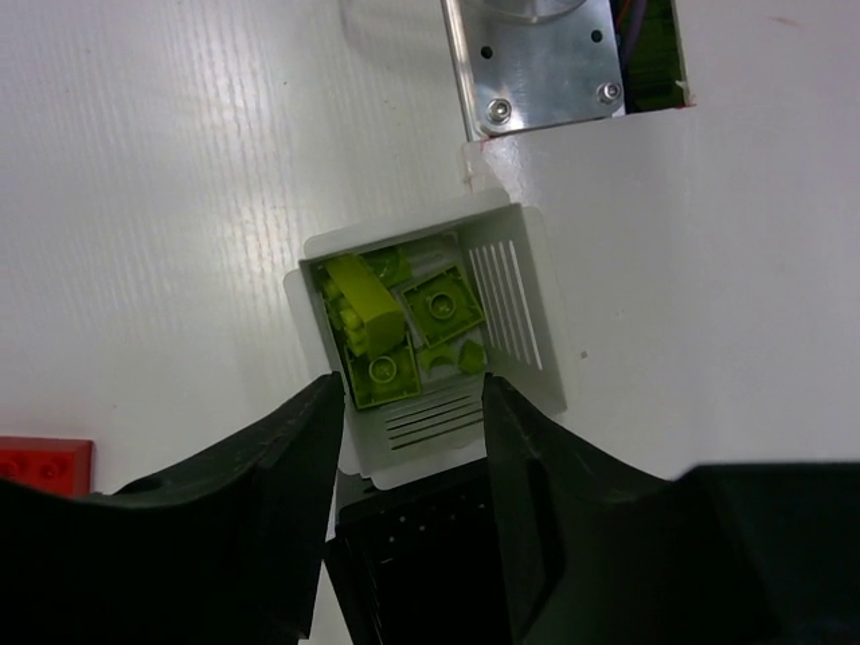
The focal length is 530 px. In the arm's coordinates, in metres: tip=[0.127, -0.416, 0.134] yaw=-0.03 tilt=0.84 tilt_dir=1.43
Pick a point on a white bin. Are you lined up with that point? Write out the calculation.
White bin: pixel (513, 303)
Going straight down, the gripper lands at: (392, 354)
Gap right in the image ≈ 0.045 m
Gap up in the image ≈ 0.023 m
Image right, in the arm's axes = (cos(yaw), sin(yaw)) = (cos(-0.03), sin(-0.03)) = (1.000, -0.030)
Image up, in the arm's axes = (-sin(yaw), cos(yaw)) = (0.030, 1.000)
Move = gap right * image right + gap up * image up = 0.045 * (1.000, -0.030) + 0.023 * (0.030, 1.000) = (0.046, 0.022) m
New position = tip + move = (0.127, -0.416) + (0.046, 0.022) = (0.173, -0.394) m
Length of the move = sqrt(0.046^2 + 0.022^2) = 0.051 m
Lined up (within 0.02 m)? 0.051 >= 0.02, so no
